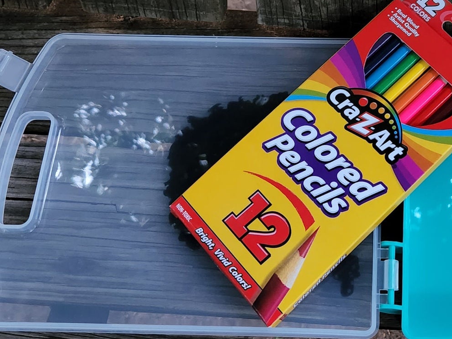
Question: real length of the plastic latch clasp at (389, 277)? Use a full sentence.
Answer: From one end to the other, the plastic latch clasp at (389, 277) is roughly 41 millimeters.

Question: Could you work out the distance between the colored pencil box package at (345, 150) and the plastic latch clasp at (389, 277)? Use a full sentence.
Answer: Between the colored pencil box package at (345, 150) and the plastic latch clasp at (389, 277), the distance is 79 millimeters.

Question: Estimate depth: the colored pencil box package. Use a full sentence.
Answer: Looking through the camera, the colored pencil box package is about 589 millimeters away.

